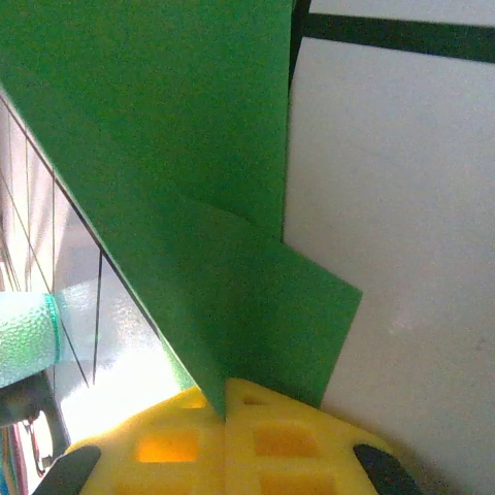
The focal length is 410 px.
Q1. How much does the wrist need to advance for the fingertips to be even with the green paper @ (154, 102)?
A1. 0.8 centimeters.

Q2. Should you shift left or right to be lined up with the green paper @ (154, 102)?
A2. Left.

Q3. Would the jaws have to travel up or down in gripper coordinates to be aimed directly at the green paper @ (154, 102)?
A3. Up.

